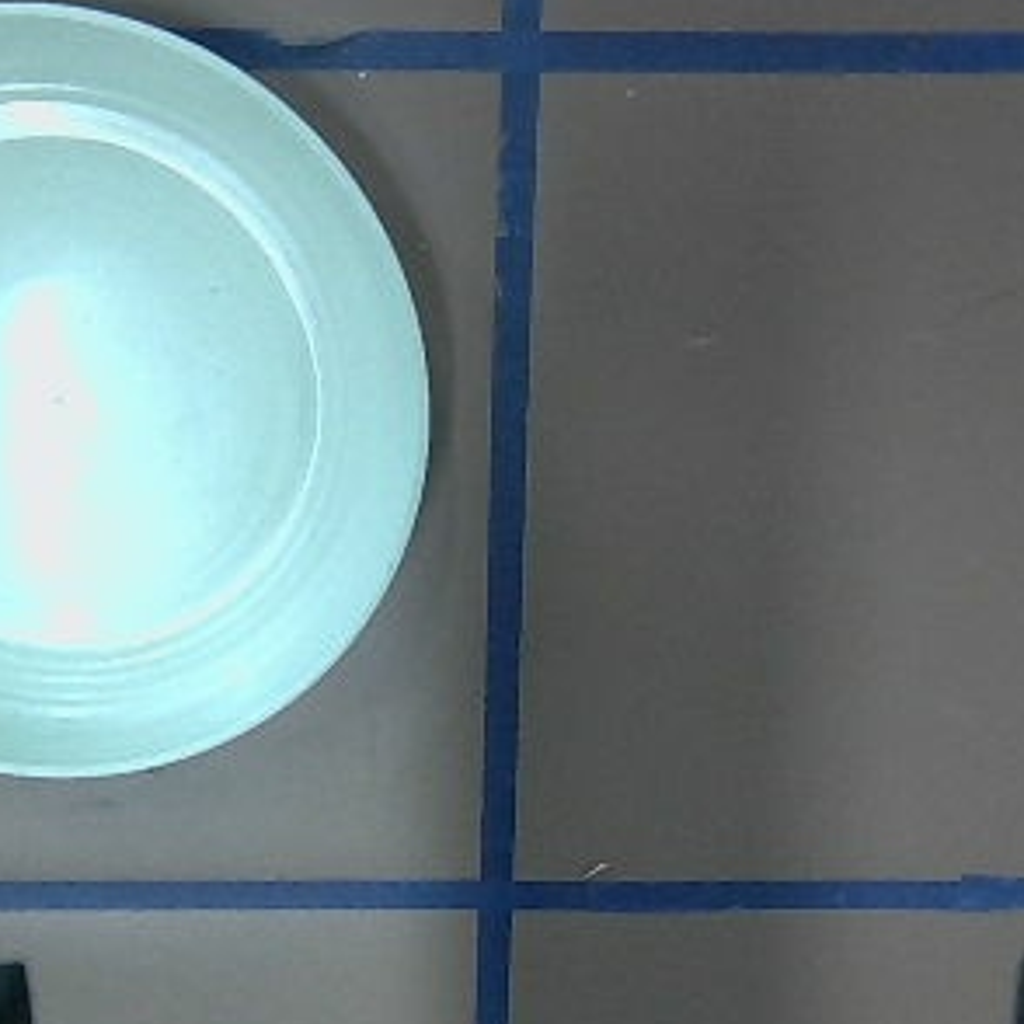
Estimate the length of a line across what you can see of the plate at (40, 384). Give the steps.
Physical size ~ 19.8 cm
Edge pixels: (38, 5), (38, 774)
Apparent size = 774 - 5 = 769 px
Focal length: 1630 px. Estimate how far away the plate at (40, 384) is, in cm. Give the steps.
Depth = focal length * physical size / apparent size = 1630 * 19.8 / 769 = 42.0 cm
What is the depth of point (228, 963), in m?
0.490
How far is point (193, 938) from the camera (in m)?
0.488
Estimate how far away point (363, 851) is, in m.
0.480
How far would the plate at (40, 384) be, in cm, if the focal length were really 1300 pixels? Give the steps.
Depth = focal length * physical size / apparent size = 1300 * 19.8 / 769 = 33.5 cm
